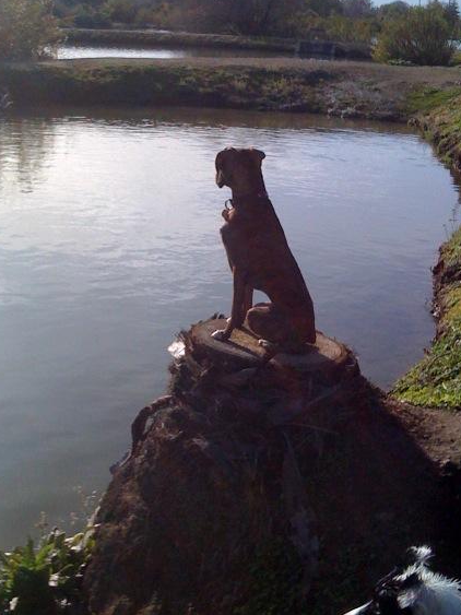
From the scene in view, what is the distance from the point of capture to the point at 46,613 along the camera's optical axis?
627cm

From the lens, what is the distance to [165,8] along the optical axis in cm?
7770

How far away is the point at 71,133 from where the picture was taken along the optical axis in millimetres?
31218

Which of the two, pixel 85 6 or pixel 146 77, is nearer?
pixel 146 77

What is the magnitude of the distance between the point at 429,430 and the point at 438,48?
1965 inches

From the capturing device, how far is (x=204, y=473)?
6.48 m

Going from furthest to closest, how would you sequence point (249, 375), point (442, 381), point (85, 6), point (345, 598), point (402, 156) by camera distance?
1. point (85, 6)
2. point (402, 156)
3. point (442, 381)
4. point (249, 375)
5. point (345, 598)

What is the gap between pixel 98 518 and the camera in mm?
7176

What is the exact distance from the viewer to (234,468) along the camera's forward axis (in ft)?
20.7

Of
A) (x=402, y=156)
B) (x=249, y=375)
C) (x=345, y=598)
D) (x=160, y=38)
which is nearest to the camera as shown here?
(x=345, y=598)

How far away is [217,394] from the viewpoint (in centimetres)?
655

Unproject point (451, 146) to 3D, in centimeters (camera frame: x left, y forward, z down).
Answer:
(-697, 2961, -505)

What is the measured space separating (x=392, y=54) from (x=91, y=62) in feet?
65.7

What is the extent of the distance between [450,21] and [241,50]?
13223 mm

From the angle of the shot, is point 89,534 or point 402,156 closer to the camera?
point 89,534

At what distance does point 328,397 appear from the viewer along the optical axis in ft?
21.0

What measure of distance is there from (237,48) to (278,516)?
195ft

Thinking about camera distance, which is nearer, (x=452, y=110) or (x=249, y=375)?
(x=249, y=375)

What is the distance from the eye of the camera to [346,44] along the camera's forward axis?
61.7 meters

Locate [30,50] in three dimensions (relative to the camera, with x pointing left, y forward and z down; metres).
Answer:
(9.78, 45.10, -12.51)

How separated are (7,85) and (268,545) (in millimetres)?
36440

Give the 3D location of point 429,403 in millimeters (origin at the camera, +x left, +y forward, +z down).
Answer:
(-1718, 7965, 831)

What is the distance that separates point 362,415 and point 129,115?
32.2 m
